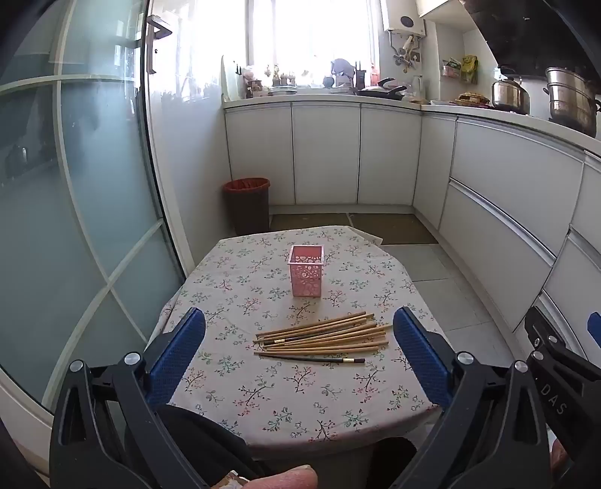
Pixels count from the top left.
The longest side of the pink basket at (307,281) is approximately 12.0 cm.
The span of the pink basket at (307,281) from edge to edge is 6.8 cm.
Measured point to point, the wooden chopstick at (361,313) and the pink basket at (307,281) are 14.0 cm apart.
